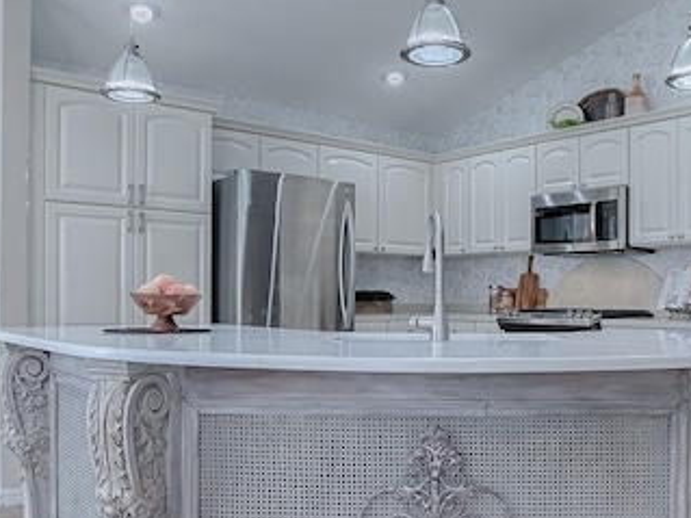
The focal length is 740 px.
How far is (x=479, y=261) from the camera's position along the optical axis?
6.05 m

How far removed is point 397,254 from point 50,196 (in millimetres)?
2664

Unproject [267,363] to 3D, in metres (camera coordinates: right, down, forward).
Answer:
(-0.16, 0.23, 1.65)

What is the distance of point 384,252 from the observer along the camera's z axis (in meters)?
5.73

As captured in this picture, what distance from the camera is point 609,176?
469 cm

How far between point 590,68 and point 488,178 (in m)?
1.07

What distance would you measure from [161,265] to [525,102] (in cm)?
299

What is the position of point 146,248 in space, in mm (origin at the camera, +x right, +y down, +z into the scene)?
(-1095, -49, 4423)

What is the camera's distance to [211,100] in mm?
5358

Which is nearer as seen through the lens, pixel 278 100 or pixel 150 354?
pixel 150 354

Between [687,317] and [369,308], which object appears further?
[369,308]

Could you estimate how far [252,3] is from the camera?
14.4 ft

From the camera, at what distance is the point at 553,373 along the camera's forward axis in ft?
5.90

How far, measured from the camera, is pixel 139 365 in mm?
1921

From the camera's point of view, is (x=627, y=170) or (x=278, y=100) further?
(x=278, y=100)

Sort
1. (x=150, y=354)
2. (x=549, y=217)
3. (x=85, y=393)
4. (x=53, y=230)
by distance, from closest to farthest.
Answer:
(x=150, y=354) → (x=85, y=393) → (x=53, y=230) → (x=549, y=217)

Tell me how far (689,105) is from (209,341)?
352 cm

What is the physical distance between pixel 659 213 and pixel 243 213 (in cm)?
253

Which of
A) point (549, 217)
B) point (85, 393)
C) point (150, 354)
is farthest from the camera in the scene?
point (549, 217)

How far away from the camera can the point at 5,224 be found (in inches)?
155

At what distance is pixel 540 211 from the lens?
5.11 m

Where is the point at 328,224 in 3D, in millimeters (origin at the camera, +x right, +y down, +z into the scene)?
(-92, -219, 4977)

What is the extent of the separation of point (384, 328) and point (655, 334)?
313 cm
